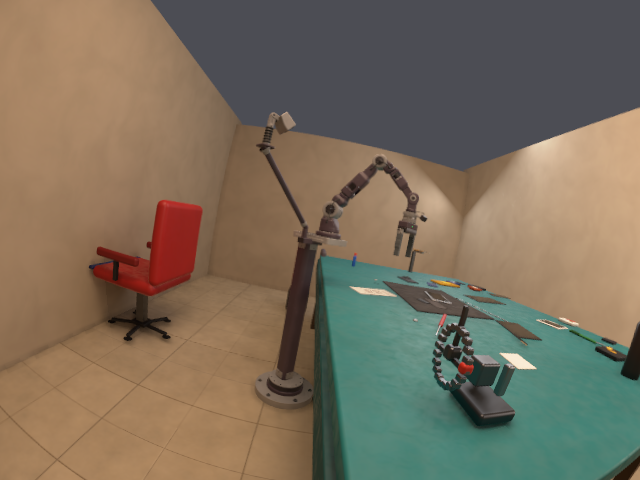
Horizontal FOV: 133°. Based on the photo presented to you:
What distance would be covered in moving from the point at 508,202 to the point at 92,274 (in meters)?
4.217

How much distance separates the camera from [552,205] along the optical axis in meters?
2.034

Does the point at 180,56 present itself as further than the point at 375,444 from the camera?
Yes

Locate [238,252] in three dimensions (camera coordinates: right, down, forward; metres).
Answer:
(-1.203, 0.185, 3.938)

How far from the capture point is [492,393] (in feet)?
1.322

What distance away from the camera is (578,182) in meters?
1.677

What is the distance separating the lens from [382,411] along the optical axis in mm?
386

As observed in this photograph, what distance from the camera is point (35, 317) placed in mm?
930

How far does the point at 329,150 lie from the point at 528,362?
3710 mm

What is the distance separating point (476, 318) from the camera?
1.106m

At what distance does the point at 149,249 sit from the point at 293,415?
195.2 centimetres

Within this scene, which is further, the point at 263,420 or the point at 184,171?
the point at 184,171

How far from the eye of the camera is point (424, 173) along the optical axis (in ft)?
12.823

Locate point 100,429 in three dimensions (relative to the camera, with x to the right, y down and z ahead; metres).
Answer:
(-0.959, 0.828, 0.719)

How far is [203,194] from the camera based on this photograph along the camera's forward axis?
3.287m

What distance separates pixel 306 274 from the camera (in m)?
1.439

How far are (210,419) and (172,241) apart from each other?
1096 millimetres

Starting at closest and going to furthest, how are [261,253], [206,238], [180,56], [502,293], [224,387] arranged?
[224,387] → [180,56] → [502,293] → [206,238] → [261,253]

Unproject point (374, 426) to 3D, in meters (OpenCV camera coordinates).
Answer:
(0.082, 0.281, 0.343)

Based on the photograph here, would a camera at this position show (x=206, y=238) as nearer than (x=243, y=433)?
No

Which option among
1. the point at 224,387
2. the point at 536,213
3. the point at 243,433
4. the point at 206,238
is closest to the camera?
the point at 243,433

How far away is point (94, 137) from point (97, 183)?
0.316 m

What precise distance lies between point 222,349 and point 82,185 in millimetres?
1519
